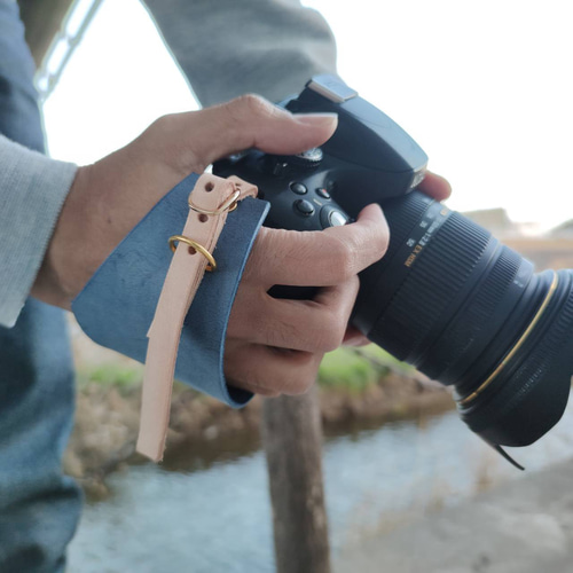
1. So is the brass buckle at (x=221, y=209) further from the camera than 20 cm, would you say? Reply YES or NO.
YES.
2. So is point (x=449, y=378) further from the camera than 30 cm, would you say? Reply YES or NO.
YES.
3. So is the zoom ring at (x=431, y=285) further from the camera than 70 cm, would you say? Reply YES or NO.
NO.
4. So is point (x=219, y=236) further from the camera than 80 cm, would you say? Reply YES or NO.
NO.
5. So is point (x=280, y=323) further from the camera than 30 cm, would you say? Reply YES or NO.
YES.
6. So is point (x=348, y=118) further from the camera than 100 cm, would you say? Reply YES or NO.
NO.
